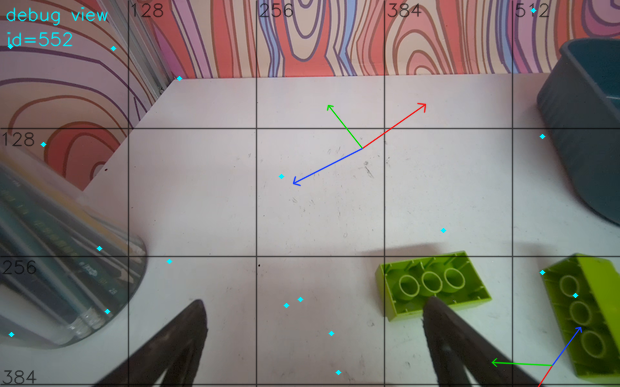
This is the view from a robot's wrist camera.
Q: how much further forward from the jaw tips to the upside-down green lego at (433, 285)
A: 4.4 cm
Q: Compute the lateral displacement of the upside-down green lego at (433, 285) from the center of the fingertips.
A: right: 8.5 cm
